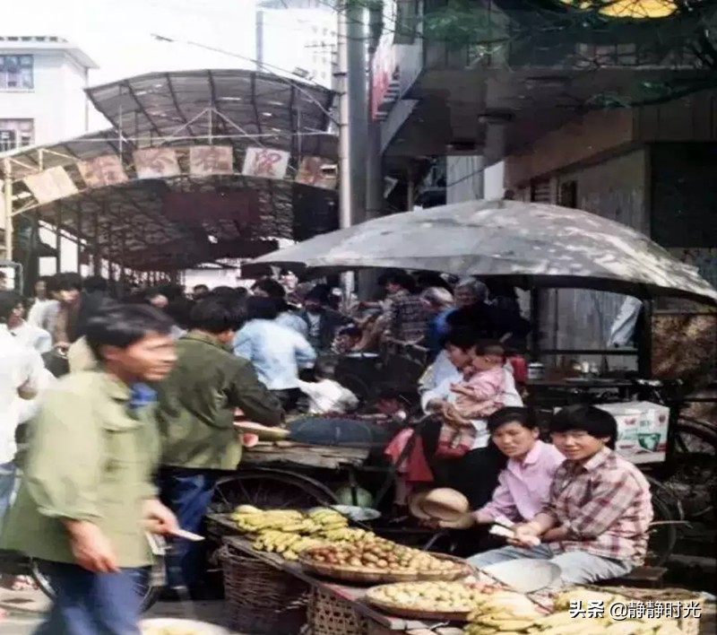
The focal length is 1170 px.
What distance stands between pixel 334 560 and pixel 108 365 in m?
1.78

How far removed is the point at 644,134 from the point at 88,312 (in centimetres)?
693

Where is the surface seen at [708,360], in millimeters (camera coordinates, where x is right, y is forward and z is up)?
(2525, 8461, -307)

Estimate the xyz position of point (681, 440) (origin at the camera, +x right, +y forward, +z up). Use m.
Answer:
(2.05, 7.46, -0.78)

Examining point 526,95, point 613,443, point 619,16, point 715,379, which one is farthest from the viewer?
point 526,95

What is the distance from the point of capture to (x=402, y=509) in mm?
6148

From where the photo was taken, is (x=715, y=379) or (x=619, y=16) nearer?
(x=619, y=16)

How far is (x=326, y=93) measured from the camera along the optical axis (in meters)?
12.9

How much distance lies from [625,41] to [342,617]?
412 cm

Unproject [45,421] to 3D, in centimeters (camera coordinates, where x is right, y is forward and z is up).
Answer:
(-88, 330, -29)

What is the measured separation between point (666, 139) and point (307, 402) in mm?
4425

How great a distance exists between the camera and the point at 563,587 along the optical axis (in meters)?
4.86

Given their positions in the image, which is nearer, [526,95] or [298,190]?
[526,95]

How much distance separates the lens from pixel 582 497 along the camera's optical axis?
16.8ft

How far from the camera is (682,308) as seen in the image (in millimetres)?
9320

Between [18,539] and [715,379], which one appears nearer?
[18,539]

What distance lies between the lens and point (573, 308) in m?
12.5

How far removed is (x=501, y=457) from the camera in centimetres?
587

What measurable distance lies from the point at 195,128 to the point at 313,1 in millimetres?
5451

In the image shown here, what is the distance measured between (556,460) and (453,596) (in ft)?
3.79

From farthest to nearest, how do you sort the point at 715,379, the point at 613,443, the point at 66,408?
the point at 715,379, the point at 613,443, the point at 66,408

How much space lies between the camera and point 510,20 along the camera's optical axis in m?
7.30

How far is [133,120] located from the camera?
495 inches
